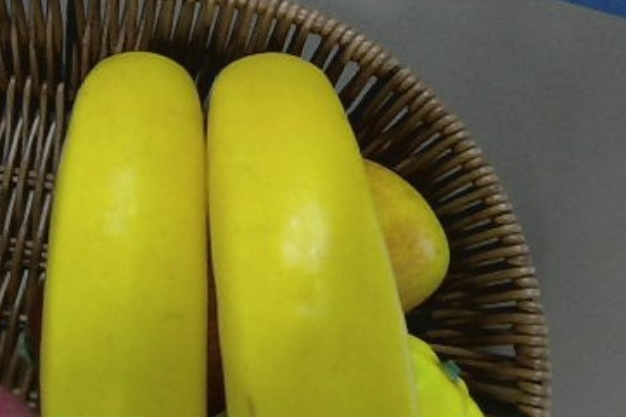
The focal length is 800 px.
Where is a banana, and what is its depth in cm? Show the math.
Pixel: (123, 336)
Endpoints: (45, 286), (206, 288)
Size in the image = sqrt((206 - 45)^2 + (288 - 286)^2) = 161 px
True size: about 3.5 cm
Distance from the camera = focal length * true size / size in the image = 800 * 3.5 / 161 = 17.4 cm
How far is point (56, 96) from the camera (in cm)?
28.1
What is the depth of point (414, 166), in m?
0.255
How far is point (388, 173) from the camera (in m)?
0.239
